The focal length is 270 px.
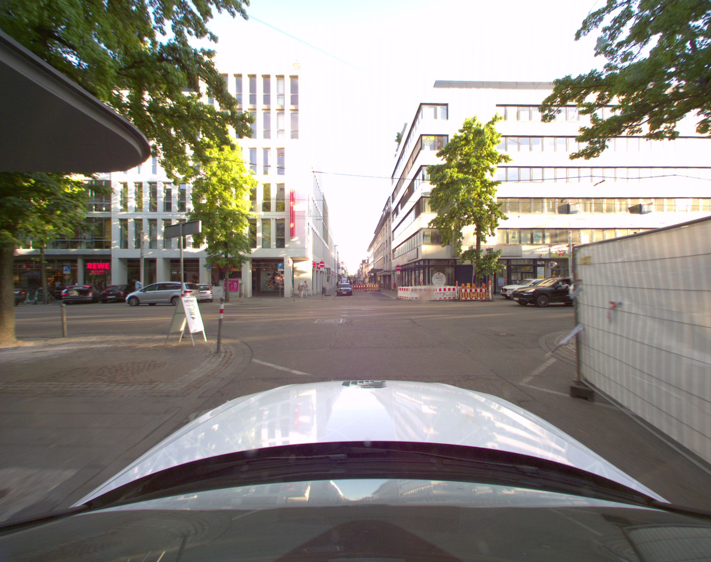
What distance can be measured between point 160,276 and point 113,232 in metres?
5.89

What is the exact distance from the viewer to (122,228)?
25.5m

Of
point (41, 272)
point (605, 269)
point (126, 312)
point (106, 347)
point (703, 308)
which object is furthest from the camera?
point (41, 272)

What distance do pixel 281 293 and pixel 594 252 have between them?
1113 inches

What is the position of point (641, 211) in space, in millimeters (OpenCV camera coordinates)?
(28629, -6839, 27073)

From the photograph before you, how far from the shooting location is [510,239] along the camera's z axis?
27156 mm

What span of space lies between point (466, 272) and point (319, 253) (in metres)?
19.3

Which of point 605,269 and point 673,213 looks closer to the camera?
point 605,269

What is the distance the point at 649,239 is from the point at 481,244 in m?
25.9

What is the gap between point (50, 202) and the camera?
6975mm

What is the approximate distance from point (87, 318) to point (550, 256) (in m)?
34.9

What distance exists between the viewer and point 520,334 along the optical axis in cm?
775

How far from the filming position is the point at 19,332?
7.04 meters

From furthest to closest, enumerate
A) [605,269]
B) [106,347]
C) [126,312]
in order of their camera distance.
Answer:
[126,312] → [106,347] → [605,269]

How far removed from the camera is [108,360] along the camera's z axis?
5.22 m

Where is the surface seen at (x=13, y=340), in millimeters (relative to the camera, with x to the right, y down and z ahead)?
(-8865, 1554, 6801)

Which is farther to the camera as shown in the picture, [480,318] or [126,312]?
[126,312]

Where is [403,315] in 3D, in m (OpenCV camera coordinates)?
(1.97, 1.66, 12.29)

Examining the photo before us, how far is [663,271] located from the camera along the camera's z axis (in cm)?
227

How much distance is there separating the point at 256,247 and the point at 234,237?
24.0 feet

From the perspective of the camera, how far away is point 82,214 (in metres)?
7.10

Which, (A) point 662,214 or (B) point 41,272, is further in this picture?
(B) point 41,272

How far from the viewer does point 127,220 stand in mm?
24926
